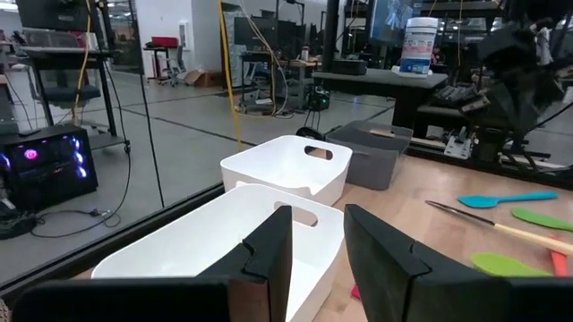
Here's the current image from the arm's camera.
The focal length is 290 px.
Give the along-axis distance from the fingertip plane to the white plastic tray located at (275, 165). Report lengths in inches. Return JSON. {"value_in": 15.6}
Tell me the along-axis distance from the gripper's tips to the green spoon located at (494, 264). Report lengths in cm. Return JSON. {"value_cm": 18.3}
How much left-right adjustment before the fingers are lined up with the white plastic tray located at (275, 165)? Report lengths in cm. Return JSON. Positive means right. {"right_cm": -3.6}
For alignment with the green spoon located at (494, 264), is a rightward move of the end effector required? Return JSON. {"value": true}
